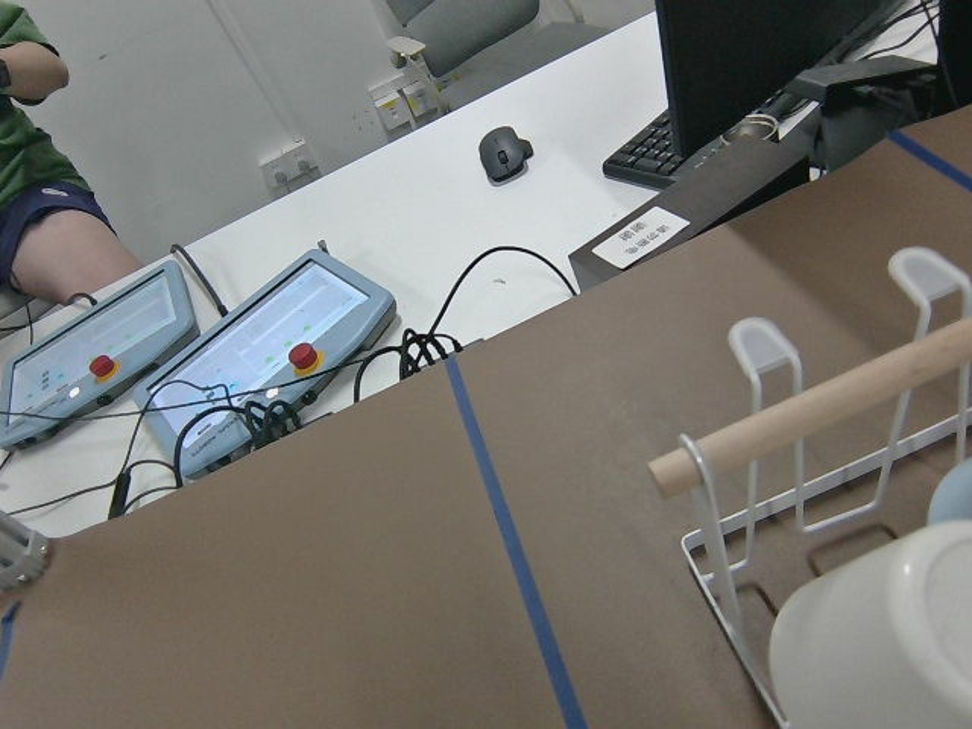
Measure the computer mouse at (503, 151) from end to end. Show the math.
Actual span ≈ 6.8 cm
Edge pixels: (481, 163), (526, 141)
Span in pixels = √((526 - 481)² + (163 - 141)²) = 50 px
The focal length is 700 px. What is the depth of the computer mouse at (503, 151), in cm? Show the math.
Depth = focal length · actual span / span in pixels = 700 · 6.8 / 50 = 95.2 cm
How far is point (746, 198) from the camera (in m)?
0.636
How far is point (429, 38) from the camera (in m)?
2.030
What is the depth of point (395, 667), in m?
0.407
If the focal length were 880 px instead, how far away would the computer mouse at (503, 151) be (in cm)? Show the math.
Depth = focal length · actual span / span in pixels = 880 · 6.8 / 50 = 119.7 cm
